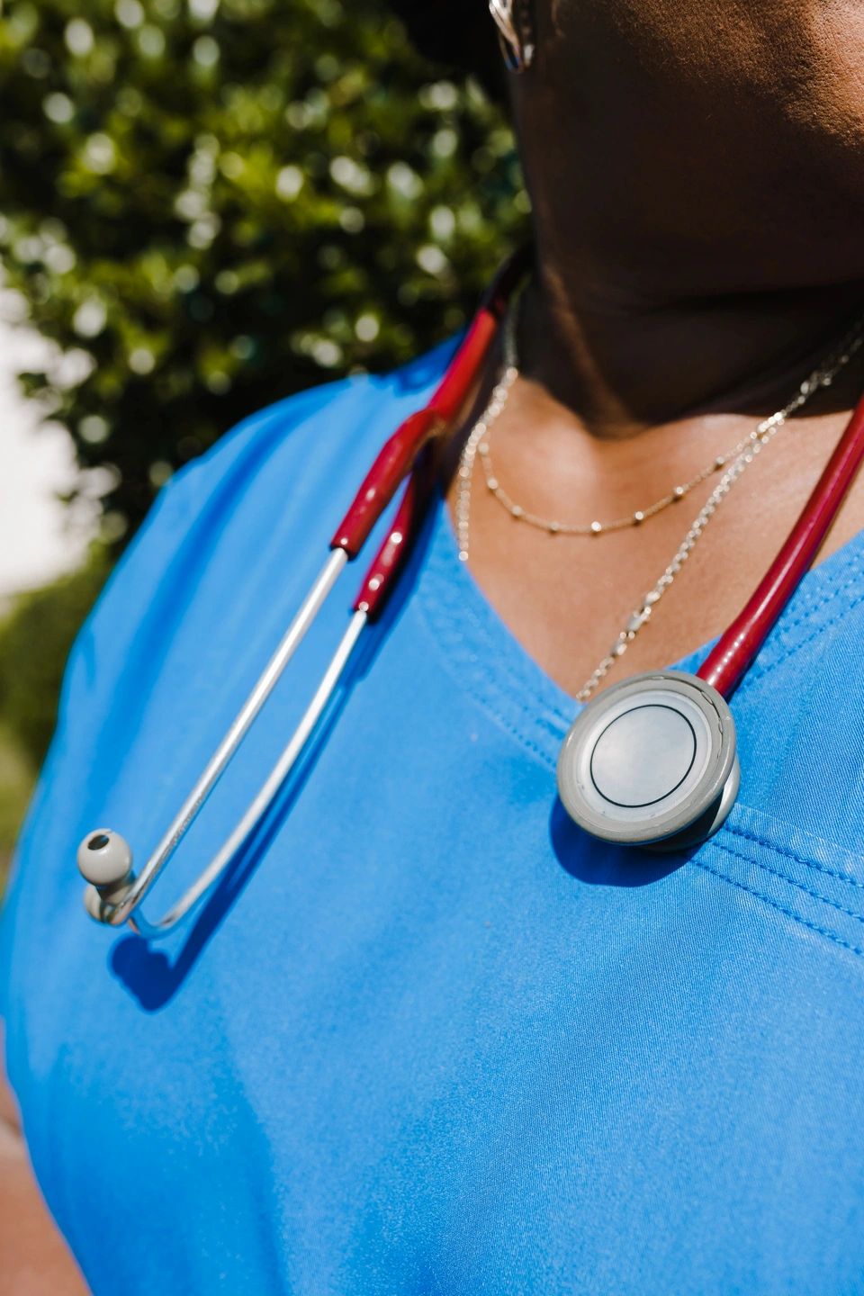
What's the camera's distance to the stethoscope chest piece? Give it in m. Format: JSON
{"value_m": 0.421}
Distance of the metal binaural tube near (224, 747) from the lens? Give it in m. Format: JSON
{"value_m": 0.467}
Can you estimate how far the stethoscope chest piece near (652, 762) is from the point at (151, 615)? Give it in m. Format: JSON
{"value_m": 0.225}
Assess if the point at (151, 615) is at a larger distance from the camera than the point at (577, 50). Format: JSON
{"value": true}
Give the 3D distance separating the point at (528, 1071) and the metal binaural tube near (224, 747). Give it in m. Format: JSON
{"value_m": 0.121}
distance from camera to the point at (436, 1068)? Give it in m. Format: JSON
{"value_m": 0.420}
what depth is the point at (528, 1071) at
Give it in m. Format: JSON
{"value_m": 0.407}
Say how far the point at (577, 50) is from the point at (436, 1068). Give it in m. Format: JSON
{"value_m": 0.257}
